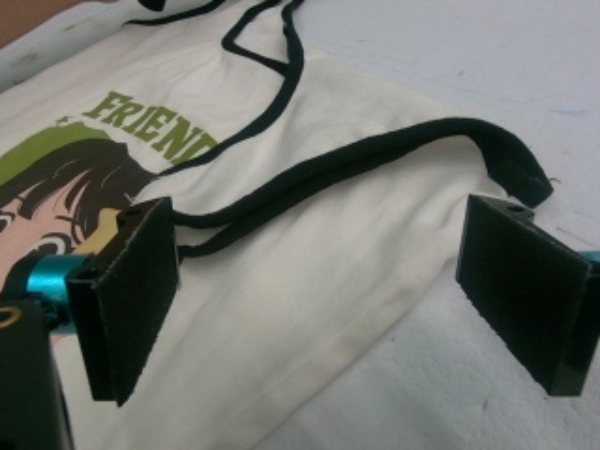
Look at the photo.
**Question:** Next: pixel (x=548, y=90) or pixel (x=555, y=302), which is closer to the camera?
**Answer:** pixel (x=555, y=302)

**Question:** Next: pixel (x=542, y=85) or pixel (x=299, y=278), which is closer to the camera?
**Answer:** pixel (x=299, y=278)

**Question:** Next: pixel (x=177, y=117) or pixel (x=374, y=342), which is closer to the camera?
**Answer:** pixel (x=374, y=342)

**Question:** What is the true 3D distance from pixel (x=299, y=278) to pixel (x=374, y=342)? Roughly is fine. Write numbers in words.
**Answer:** thirty-two millimetres

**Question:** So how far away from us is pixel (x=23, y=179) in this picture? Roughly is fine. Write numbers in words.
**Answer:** two hundred sixteen millimetres

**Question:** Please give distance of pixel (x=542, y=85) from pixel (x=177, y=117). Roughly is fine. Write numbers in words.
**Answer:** one hundred ninety millimetres

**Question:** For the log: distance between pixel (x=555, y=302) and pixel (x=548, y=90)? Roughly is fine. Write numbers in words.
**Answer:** one hundred sixty-seven millimetres

